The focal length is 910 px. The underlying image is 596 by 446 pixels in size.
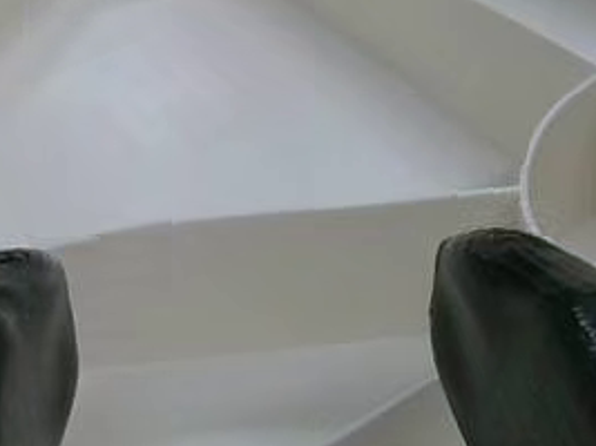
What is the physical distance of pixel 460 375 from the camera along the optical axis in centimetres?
9.6

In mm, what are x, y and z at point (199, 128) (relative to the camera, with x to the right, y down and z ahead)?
(-22, -21, 201)

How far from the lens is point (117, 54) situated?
22.6cm

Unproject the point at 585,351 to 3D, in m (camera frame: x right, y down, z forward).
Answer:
(0.021, 0.010, 0.071)

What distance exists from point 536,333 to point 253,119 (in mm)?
130

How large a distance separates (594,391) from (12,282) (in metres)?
0.051

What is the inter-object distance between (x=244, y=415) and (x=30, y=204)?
78 millimetres

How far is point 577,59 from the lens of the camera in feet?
0.511

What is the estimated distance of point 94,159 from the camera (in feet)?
0.652

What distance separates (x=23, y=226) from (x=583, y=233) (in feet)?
0.355

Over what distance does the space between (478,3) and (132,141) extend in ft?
0.258

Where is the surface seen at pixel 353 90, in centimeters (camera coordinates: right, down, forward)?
(1.2, -2.9, 20.1)

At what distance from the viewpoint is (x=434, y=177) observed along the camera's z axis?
176 mm

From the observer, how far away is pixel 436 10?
0.604 ft

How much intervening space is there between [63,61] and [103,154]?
43 millimetres

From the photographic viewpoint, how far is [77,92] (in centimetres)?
21.7

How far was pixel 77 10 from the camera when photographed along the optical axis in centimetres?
24.5

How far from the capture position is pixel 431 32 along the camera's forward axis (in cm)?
18.8
